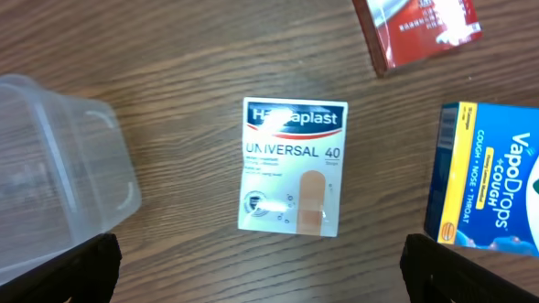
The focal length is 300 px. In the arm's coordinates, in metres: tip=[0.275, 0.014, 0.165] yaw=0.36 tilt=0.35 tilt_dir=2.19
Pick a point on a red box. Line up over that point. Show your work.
Red box: pixel (416, 14)
Going straight down, the gripper lands at: (273, 171)
Offset right in the picture ≈ 0.104 m
Offset up in the picture ≈ 0.118 m
Picture right, in the arm's axes = (cos(yaw), sin(yaw)) = (cos(0.36), sin(0.36)) = (0.936, 0.352)
Picture up, in the arm's axes = (-sin(yaw), cos(yaw)) = (-0.352, 0.936)
Move = offset right · picture right + offset up · picture up = 0.104 · (0.936, 0.352) + 0.118 · (-0.352, 0.936) = (0.056, 0.147) m
Target = tip + move = (0.275, 0.014) + (0.056, 0.147) = (0.331, 0.161) m
Length of the move = √(0.056² + 0.147²) = 0.157 m
Lined up to begin with (within 0.02 m)? 0.157 ≥ 0.02, so no
